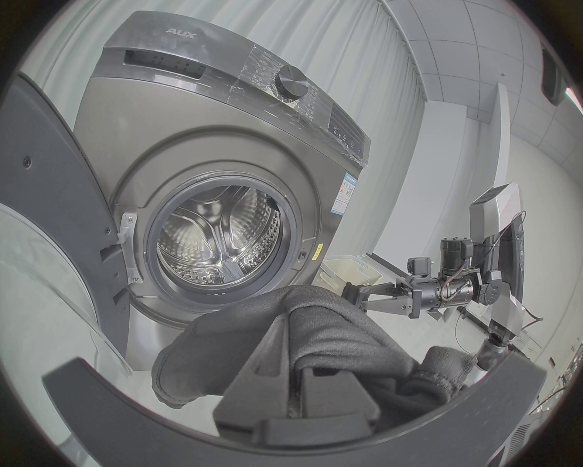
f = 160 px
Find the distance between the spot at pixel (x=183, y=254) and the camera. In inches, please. approximately 20 inches
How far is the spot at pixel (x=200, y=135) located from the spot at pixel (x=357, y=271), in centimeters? approximately 104 centimeters
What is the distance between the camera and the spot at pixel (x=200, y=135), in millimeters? approximately 184 millimeters
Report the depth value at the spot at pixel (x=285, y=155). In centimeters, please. approximately 27 centimeters
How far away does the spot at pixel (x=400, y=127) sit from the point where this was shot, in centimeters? approximately 139 centimeters
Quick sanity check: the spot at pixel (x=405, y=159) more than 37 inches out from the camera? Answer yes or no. yes
